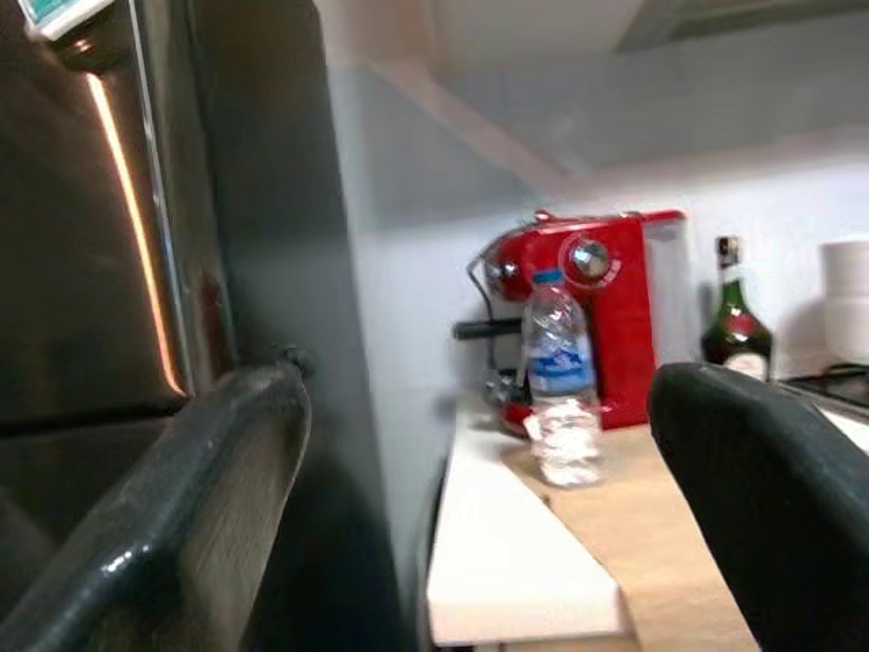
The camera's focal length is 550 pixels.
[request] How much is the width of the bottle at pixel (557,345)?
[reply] 61 mm
